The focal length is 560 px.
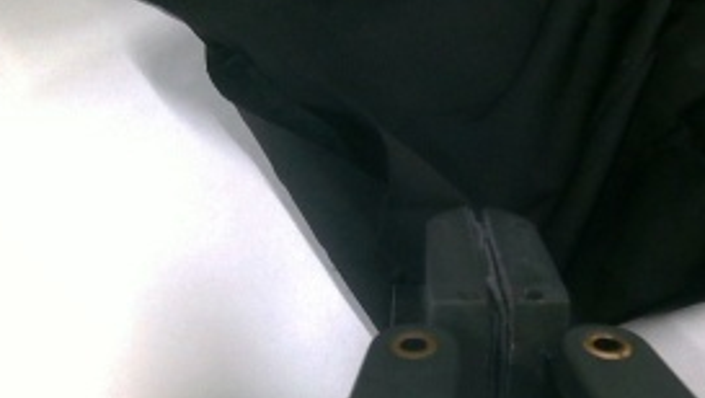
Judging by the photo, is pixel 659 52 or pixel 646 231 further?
pixel 659 52

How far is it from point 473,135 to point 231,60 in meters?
0.06

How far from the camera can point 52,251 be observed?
15.9cm

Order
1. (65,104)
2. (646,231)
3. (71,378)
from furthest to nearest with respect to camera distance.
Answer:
(65,104)
(71,378)
(646,231)

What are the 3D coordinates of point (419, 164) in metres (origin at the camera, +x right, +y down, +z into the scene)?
(0.014, -0.007, 0.118)

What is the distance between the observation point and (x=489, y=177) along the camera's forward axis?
0.12 metres

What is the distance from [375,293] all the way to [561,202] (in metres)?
0.04

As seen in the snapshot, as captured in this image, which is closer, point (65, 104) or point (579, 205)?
point (579, 205)

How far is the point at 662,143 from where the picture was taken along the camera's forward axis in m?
0.12

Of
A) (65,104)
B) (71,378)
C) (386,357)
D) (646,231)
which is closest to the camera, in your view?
(386,357)

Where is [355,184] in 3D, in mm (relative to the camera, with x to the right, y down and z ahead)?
(1, -3, 124)

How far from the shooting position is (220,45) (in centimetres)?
14.8

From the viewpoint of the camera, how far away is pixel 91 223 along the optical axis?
0.529 feet

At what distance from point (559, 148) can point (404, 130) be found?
35 millimetres

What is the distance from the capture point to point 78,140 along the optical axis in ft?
0.57

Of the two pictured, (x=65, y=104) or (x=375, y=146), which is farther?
(x=65, y=104)

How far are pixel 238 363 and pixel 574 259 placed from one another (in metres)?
0.08

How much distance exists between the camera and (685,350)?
10.9 cm

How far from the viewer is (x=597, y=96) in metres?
0.14

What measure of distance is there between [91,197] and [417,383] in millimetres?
132

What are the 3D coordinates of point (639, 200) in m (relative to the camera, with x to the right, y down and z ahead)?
(0.063, 0.000, 0.116)

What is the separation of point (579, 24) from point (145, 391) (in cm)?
14.3

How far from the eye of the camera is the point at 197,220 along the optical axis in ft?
0.51
